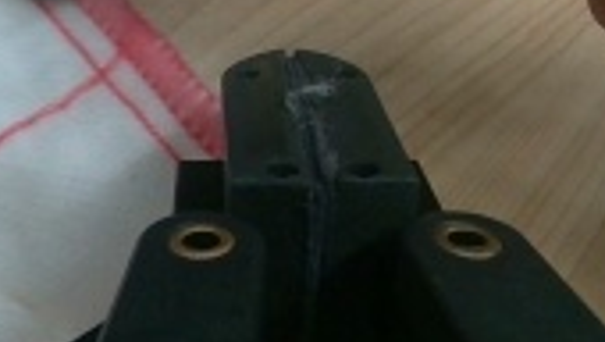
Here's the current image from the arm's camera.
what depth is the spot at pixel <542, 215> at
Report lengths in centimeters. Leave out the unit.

19.5

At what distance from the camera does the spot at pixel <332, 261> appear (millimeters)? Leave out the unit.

82

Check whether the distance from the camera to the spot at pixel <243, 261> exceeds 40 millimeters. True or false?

true

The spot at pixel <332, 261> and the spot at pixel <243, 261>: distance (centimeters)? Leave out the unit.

1.4

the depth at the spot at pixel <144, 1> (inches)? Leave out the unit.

7.9

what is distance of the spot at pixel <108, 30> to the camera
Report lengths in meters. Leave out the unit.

0.132

